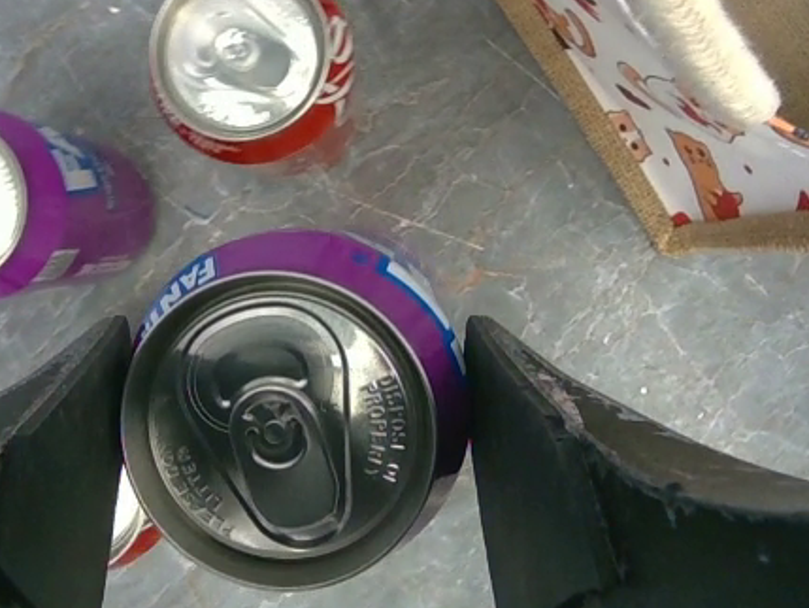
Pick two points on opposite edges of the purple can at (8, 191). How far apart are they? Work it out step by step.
Real size ~ 5.9 cm
Endpoints: (8, 114), (8, 295)
Size in the image = 295 - 114 = 181 px
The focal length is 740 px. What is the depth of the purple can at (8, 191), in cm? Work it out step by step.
Depth = focal length * real size / size in the image = 740 * 5.9 / 181 = 24.1 cm
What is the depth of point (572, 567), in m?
0.084
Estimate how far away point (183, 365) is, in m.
0.121
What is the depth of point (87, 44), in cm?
34.0
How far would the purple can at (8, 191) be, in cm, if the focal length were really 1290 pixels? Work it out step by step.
Depth = focal length * real size / size in the image = 1290 * 5.9 / 181 = 42.0 cm
